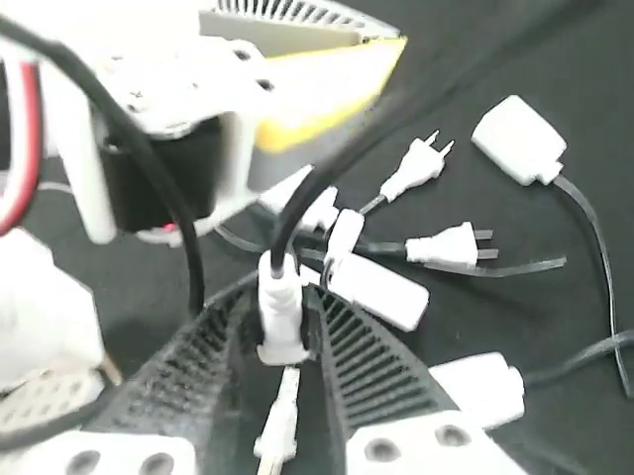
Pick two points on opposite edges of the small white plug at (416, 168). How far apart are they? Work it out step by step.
Real size ≈ 2.2 cm
Edge pixels: (402, 158), (430, 178)
Size in the image = √((430 - 402)² + (178 - 158)²) = 34 px
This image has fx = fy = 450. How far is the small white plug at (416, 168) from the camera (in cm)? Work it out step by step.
Depth = focal length · real size / size in the image = 450 · 2.2 / 34 = 29.1 cm
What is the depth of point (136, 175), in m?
0.091
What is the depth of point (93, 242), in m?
0.272
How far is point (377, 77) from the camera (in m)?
0.125
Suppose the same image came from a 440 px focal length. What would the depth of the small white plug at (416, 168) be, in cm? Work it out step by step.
Depth = focal length · real size / size in the image = 440 · 2.2 / 34 = 28.5 cm
